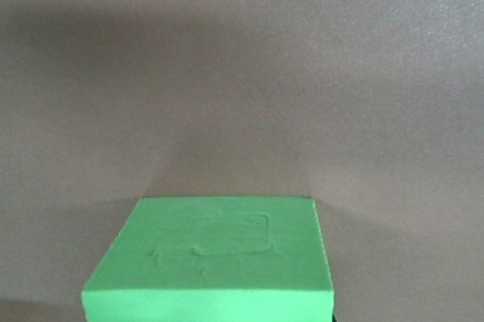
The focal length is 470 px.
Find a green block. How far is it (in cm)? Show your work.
Position in the image: (208, 300)
Edge pixels: (86, 317), (331, 317)
Apparent span = 331 - 86 = 245 px
Actual span ≈ 5.8 cm
Distance from the camera = focal length * actual span / apparent span = 470 * 5.8 / 245 = 11.1 cm
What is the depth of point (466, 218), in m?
0.168
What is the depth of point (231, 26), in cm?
15.3
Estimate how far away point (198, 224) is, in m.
0.144
